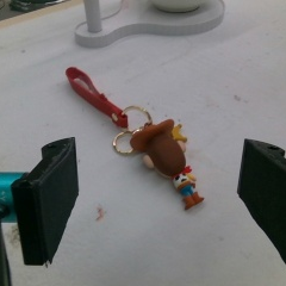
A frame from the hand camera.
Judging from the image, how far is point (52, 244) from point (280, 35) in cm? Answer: 41.7 cm.
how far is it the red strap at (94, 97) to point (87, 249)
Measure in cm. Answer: 14.5 cm.
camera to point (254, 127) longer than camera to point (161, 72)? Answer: No.
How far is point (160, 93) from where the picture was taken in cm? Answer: 28.3 cm.
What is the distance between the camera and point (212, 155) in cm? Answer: 22.7 cm.
